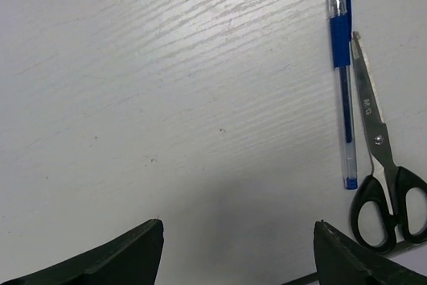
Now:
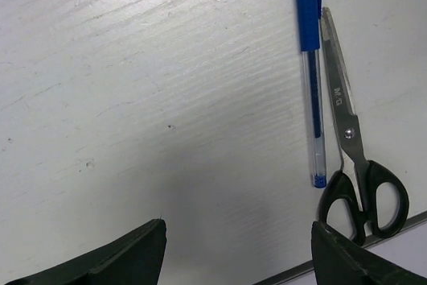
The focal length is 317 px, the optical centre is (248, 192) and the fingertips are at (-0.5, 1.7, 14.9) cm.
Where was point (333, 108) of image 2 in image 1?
[363, 117]
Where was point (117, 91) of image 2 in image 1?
[180, 100]
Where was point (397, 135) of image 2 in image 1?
[426, 143]
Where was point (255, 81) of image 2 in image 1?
[295, 93]
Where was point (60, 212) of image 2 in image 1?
[126, 201]
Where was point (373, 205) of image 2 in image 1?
[403, 209]
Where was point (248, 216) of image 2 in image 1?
[285, 216]
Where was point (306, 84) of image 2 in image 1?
[339, 96]
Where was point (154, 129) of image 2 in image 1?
[208, 132]
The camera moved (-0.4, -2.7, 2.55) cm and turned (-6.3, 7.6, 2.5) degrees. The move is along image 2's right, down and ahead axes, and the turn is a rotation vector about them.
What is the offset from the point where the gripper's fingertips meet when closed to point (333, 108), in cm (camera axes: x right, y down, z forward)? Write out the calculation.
Same point in image 1: (363, 117)
Lens distortion: small
With the camera's turn undone = (363, 117) rotated by (6.3, -7.6, -2.5) degrees = (316, 79)
Shift in y = 79 - 108 = -29 px
Pixels from centre = 79 - 192 = -113 px
Depth = (focal length * move down - pixels from centre * move ahead) / shift = (317 * (-2.7) - (-113) * 2.55) / (-29) = (-855.9 - (-288.15)) / (-29) = -567.75 / (-29) = 19.6 cm
Right of the camera = (x - centre x) * depth / focal length = (333 - 248) * 19.6 / 317 = 5.3 cm
Down from the camera = (y - centre y) * depth / focal length = (108 - 192) * 19.6 / 317 = -5.2 cm
Offset = (right, down, depth) - fingertips = (5.3, -5.2, 19.6) - (-0.5, 1.7, 14.9) = (5.8, -6.9, 4.7) cm
If I closed now, would that point be between the fingertips? no
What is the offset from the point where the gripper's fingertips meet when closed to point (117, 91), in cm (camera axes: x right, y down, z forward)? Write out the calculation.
Same point in image 1: (180, 100)
Lens distortion: small
With the camera's turn undone = (180, 100) rotated by (6.3, -7.6, -2.5) degrees = (126, 60)
Shift in y = 60 - 91 = -31 px
Pixels from centre = 60 - 192 = -132 px
Depth = (focal length * move down - pixels from centre * move ahead) / shift = (317 * (-2.7) - (-132) * 2.55) / (-31) = (-855.9 - (-336.6)) / (-31) = -519.3 / (-31) = 16.8 cm
Right of the camera = (x - centre x) * depth / focal length = (117 - 248) * 16.8 / 317 = -6.9 cm
Down from the camera = (y - centre y) * depth / focal length = (91 - 192) * 16.8 / 317 = -5.4 cm
Offset = (right, down, depth) - fingertips = (-6.9, -5.4, 16.8) - (-0.5, 1.7, 14.9) = (-6.4, -7.1, 1.9) cm
If I closed now, would that point be between the fingertips? no
